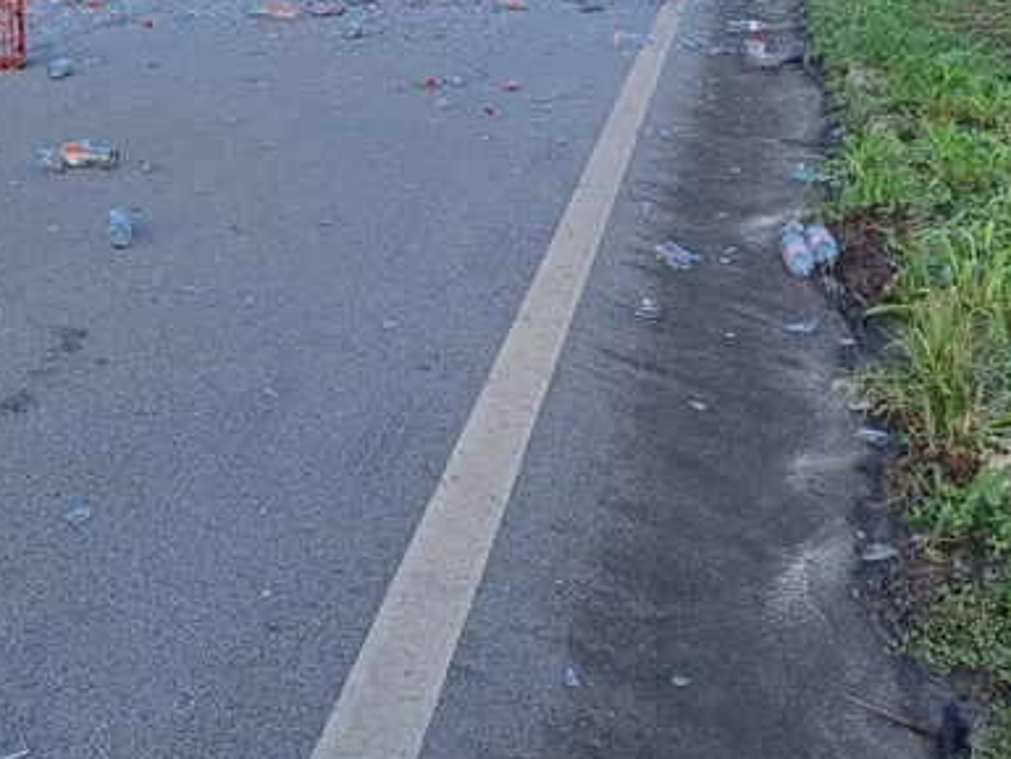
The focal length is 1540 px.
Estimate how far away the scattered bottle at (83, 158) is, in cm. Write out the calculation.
Endpoints: (38, 159), (120, 156)
Real size ≈ 34.9 cm
Apparent size = √((120 - 38)² + (159 - 156)²) = 82 px
Depth = focal length × real size / apparent size = 1540 × 34.9 / 82 = 655.4 cm
